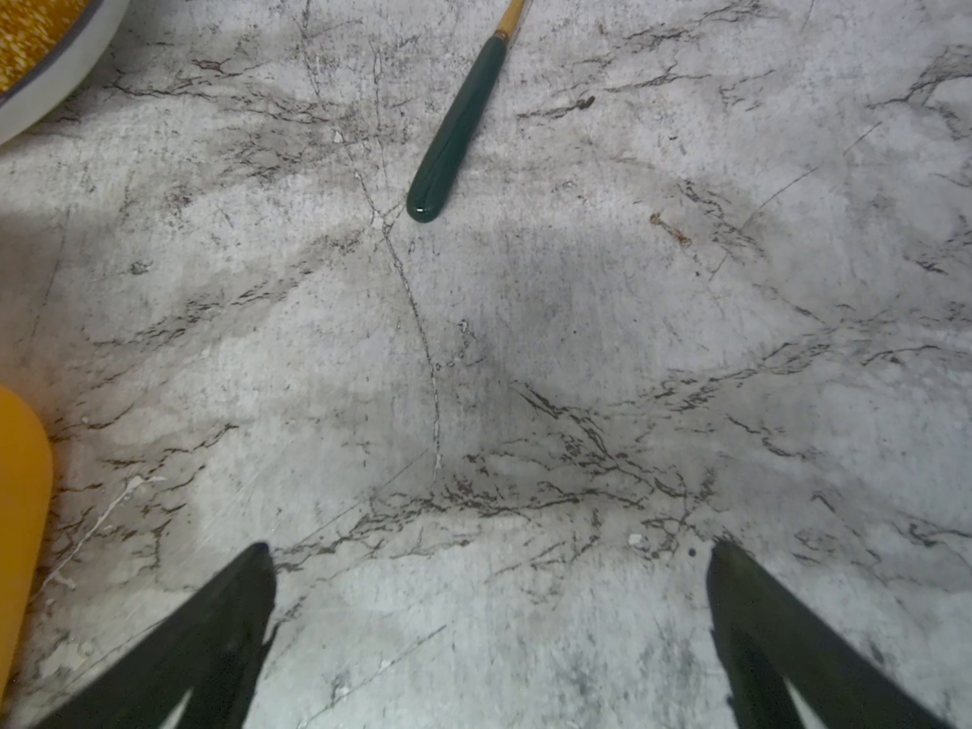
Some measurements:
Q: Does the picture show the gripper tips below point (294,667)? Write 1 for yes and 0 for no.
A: 0
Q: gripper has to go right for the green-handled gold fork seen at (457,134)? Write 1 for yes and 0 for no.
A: 0
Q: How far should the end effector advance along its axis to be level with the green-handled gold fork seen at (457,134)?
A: 5.3 inches
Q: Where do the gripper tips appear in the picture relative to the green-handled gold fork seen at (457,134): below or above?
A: below
